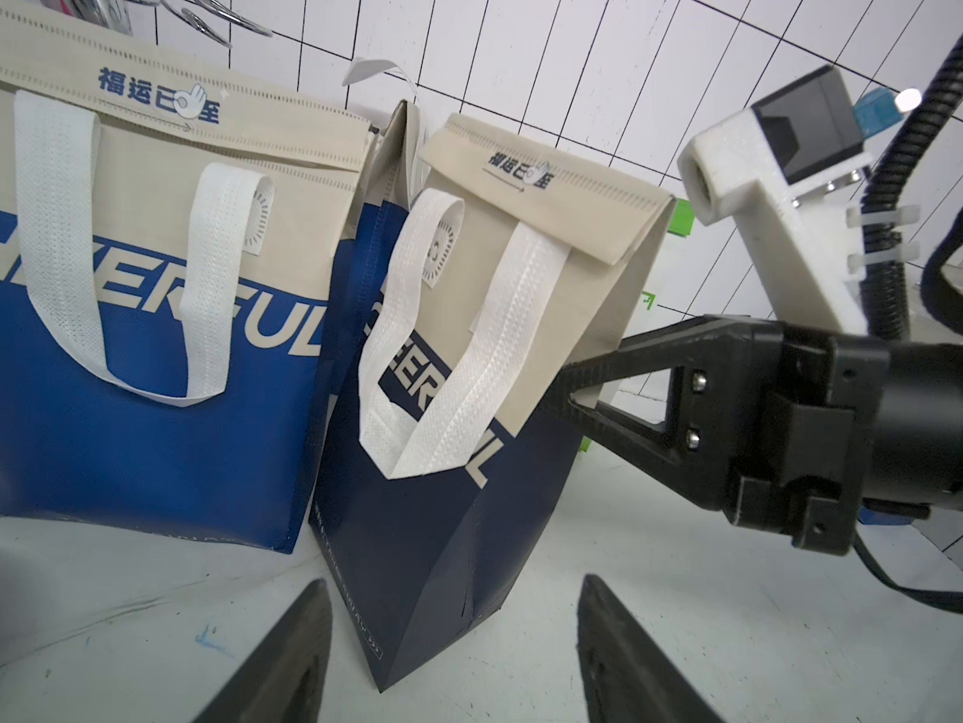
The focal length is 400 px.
The lateral shift required before the jaws line up with the navy takeout bag seen at (436,502) is 0.1 cm to the left.
The left/right displacement of the bigger blue bag seen at (92,407) relative to the tool tip is 16.4 cm to the left.
The fingertips would draw even with the bigger blue bag seen at (92,407) after a forward move of 10.0 cm.
